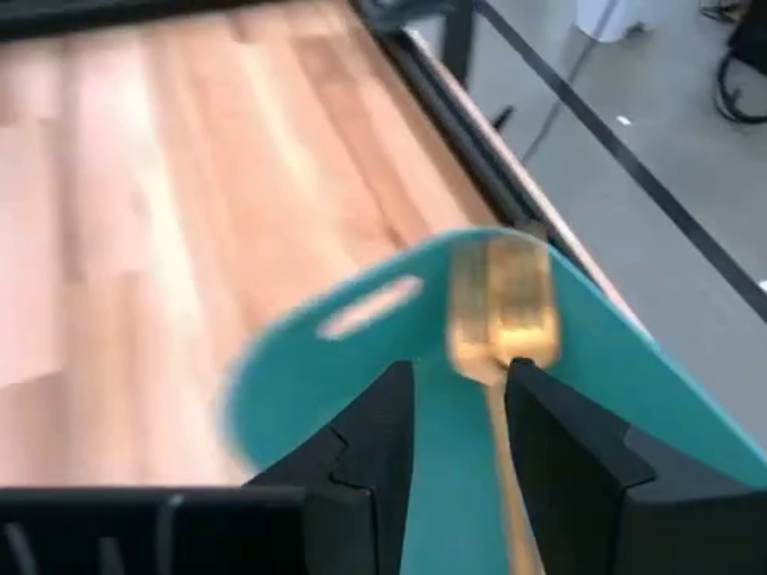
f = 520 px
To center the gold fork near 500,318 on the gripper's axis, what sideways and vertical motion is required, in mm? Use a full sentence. The sideways and vertical offset from the gripper's axis to the gold fork near 500,318 is 23mm to the right and 30mm down.
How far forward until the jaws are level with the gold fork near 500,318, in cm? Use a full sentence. To be level with the gold fork near 500,318, the gripper must still advance 10.0cm.
